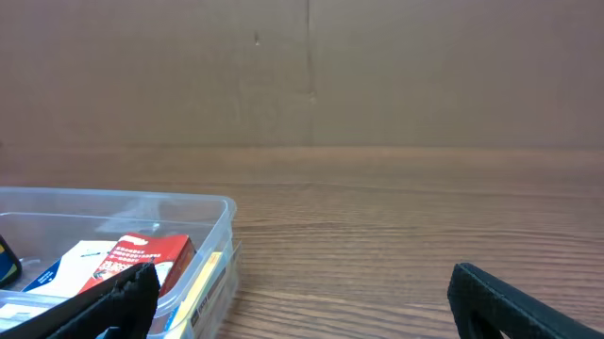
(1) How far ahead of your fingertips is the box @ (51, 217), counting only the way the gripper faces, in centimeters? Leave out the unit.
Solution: 22.4
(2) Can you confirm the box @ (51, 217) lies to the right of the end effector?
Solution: No
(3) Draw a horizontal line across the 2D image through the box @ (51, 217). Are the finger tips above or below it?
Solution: Below
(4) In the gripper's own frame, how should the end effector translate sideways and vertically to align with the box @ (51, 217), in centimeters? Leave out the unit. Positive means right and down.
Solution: -29.1, 12.8
